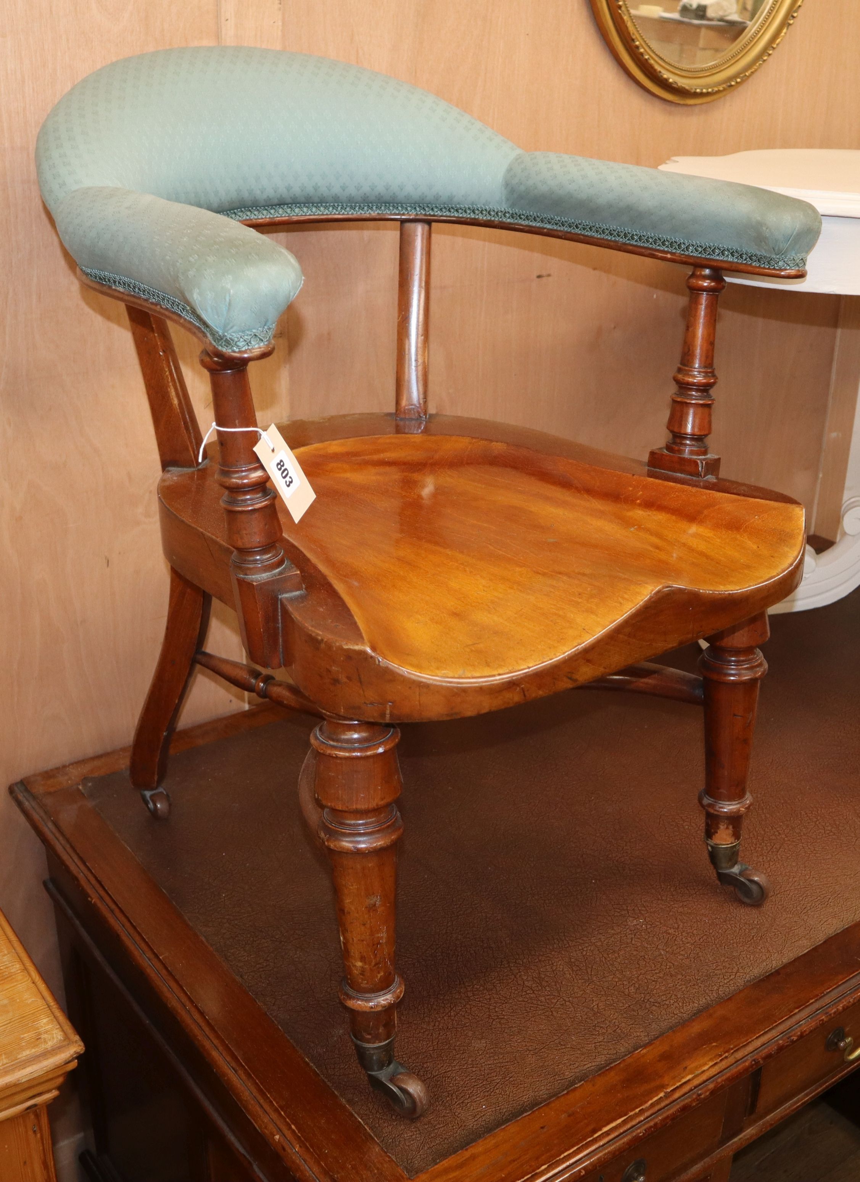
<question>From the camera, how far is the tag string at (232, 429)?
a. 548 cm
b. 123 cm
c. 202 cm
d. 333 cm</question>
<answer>b.</answer>
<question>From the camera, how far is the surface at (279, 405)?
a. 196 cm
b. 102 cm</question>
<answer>a.</answer>
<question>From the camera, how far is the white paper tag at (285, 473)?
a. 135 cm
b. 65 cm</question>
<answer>a.</answer>
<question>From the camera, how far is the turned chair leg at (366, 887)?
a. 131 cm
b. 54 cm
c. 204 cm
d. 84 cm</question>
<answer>a.</answer>
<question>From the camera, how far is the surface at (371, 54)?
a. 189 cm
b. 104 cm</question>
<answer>a.</answer>
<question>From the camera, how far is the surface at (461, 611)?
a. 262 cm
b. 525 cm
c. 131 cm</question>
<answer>c.</answer>
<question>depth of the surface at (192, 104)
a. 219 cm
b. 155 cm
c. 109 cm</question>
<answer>b.</answer>
